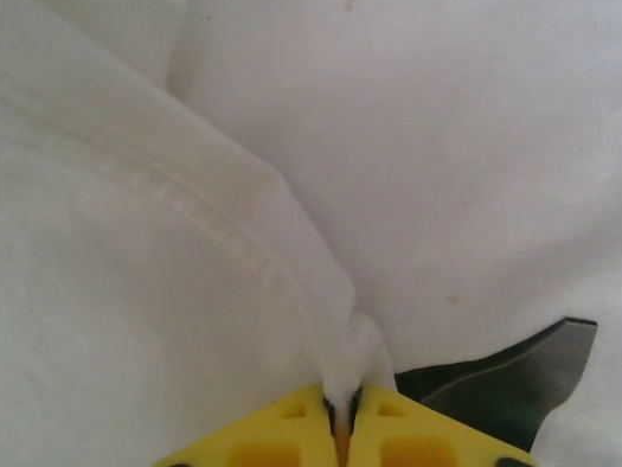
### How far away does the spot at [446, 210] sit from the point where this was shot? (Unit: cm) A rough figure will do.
10 cm

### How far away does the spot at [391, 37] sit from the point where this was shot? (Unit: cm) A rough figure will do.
10 cm

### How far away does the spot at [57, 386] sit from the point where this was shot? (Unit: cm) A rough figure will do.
11 cm

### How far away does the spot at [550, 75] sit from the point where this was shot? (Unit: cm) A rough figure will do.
9 cm

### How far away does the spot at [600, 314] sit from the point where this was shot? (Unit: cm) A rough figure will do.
9 cm

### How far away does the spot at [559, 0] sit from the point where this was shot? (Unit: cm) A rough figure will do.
9 cm

